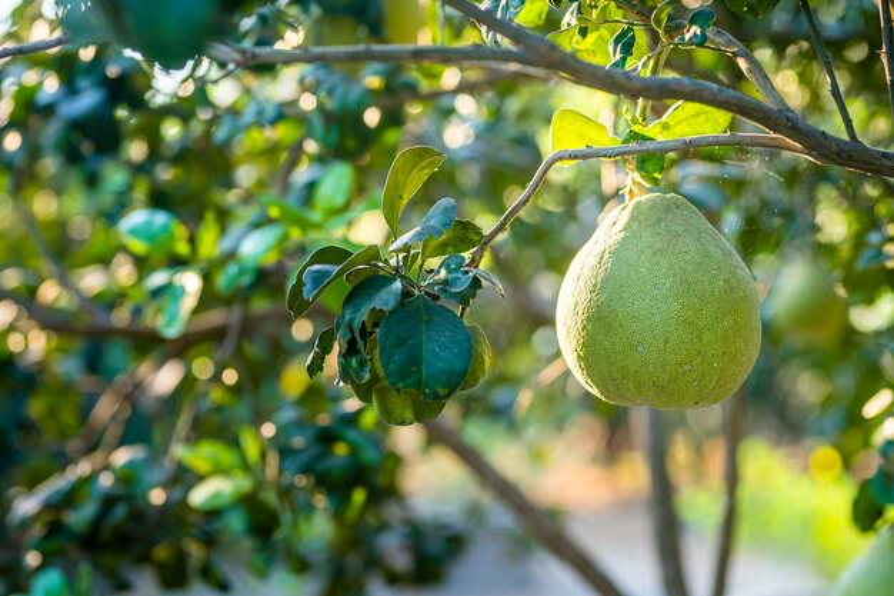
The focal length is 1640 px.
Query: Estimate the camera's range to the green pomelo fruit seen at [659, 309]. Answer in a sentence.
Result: It's about 1.27 m away.
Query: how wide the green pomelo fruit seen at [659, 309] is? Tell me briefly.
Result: 0.16 m
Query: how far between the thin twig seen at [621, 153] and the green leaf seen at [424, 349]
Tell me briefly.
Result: approx 0.20 m
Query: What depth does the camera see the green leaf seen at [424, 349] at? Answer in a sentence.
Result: It's 1.21 m away.
